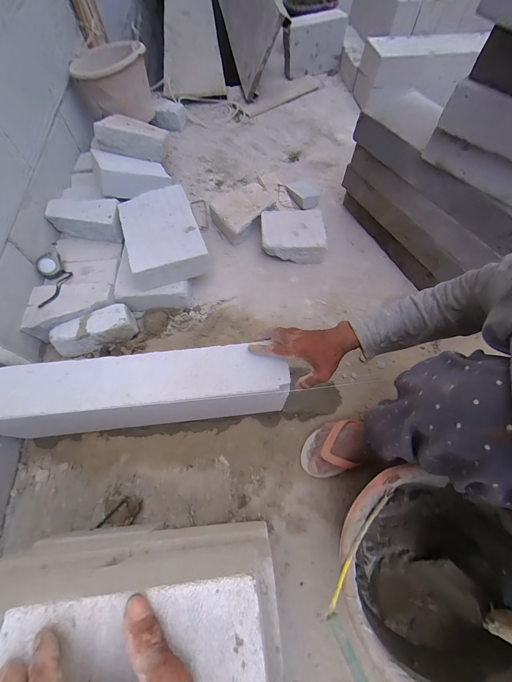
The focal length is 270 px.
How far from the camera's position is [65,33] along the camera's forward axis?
107.4 cm

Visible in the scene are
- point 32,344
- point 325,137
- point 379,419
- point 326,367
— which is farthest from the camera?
point 325,137

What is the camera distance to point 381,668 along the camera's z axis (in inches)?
13.76

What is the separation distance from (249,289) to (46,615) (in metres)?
0.76

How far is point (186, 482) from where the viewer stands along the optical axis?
0.61m

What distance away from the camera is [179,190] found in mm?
848

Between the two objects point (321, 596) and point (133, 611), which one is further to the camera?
point (321, 596)

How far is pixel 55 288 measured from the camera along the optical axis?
2.398ft

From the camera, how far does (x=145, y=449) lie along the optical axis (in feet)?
2.11

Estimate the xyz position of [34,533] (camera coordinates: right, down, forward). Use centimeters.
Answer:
(-46.2, 40.3, 57.0)

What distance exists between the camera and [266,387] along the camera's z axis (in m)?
0.49

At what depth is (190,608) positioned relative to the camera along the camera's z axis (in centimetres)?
21.3

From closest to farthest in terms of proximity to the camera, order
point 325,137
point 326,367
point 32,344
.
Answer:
point 326,367 → point 32,344 → point 325,137

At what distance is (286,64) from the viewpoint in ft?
4.72

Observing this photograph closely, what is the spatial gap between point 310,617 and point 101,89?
1670mm

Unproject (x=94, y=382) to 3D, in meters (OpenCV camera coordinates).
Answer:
(-0.294, 0.075, 0.498)

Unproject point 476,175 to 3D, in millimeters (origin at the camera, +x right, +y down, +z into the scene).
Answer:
(459, -347, 570)

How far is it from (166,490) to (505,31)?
1001 mm

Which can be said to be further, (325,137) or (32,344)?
(325,137)

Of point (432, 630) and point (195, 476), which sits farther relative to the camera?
point (195, 476)

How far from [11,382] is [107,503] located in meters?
0.32

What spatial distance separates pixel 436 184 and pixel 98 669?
914 mm

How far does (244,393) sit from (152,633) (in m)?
0.32
